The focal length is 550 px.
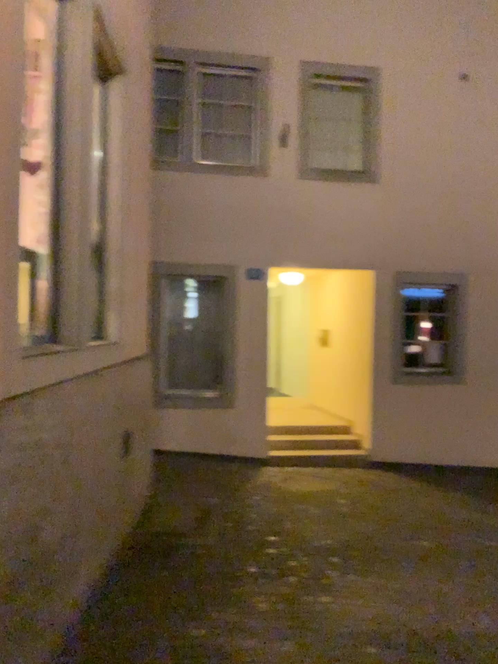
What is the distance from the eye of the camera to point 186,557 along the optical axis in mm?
3904

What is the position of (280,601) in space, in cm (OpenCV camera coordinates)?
(19, 164, 328)

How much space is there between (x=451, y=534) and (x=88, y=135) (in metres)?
4.27

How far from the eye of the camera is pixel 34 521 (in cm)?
223

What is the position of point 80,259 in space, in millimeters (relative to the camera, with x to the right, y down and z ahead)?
(-1004, -392, 3324)

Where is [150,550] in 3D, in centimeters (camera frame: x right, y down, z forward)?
(-70, 162, 400)

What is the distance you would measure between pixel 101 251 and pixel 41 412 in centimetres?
181

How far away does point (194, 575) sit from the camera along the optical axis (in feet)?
11.8

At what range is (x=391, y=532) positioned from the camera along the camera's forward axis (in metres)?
4.70

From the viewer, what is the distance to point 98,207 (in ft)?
13.0

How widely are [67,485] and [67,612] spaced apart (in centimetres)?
59

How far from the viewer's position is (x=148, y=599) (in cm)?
323

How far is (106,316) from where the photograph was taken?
3967 mm

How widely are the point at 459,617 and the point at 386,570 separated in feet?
2.17

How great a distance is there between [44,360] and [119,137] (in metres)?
2.57

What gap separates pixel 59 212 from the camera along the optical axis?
305 cm

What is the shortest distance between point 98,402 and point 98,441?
0.24 metres

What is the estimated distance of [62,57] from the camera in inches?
124
